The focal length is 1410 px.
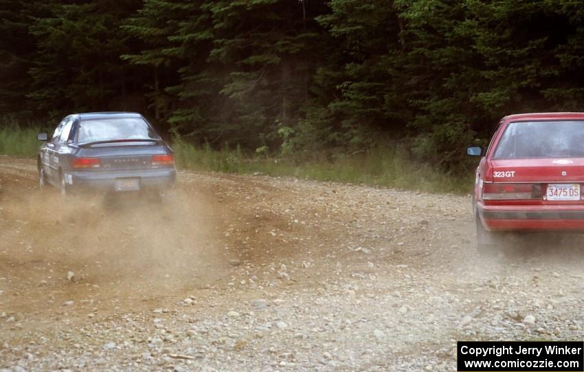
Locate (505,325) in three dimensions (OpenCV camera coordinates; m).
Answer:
(1.82, 1.19, 12.02)

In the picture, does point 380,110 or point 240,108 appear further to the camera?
point 240,108

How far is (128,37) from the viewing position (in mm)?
59656

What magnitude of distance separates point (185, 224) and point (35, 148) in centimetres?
3056

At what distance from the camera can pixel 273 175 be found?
38406 millimetres

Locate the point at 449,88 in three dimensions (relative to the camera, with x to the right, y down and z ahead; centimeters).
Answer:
(367, -227, 3291)

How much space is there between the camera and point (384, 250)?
1897 cm

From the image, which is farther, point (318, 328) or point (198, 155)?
point (198, 155)

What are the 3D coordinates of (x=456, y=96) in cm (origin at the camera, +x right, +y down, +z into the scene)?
(385, -209, 3303)

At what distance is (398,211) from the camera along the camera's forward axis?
24.7 m

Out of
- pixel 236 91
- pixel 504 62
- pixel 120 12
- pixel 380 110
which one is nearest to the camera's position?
pixel 504 62

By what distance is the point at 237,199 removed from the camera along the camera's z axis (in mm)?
27906

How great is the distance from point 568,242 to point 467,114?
14.0 metres

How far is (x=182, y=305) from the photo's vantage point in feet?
45.6

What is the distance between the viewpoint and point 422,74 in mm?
36656

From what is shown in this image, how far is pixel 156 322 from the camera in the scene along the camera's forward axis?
12.7m

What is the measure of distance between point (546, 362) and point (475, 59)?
22843 millimetres

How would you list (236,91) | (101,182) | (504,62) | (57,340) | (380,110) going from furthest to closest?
(236,91) > (380,110) > (504,62) > (101,182) > (57,340)

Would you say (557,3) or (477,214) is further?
(557,3)

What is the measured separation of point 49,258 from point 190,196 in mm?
10593

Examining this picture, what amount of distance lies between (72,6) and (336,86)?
23.5m

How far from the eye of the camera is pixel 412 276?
16047 millimetres

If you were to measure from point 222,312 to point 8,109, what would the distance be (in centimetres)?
6358
